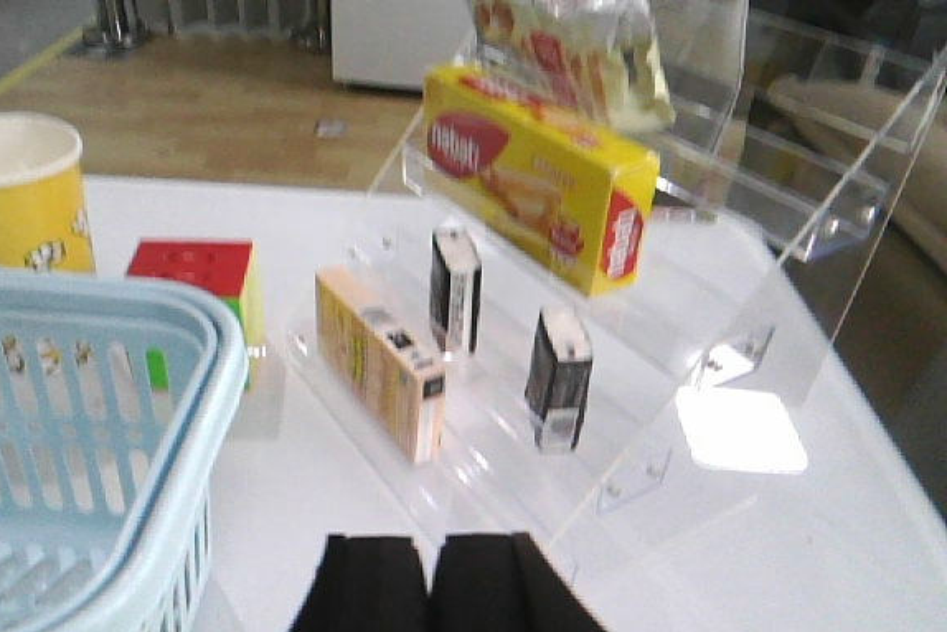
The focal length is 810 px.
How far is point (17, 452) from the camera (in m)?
0.475
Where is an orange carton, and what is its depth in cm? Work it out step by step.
Position in the image: (563, 185)
Edges: (502, 233), (566, 110)
Size in pixels = sqrt((566 - 502)**2 + (233 - 110)**2) = 139 px
Real size ~ 8.8 cm
Distance = focal length * real size / size in pixels = 810 * 8.8 / 139 = 51.3 cm
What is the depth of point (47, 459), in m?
0.494
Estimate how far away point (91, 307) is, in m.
0.418
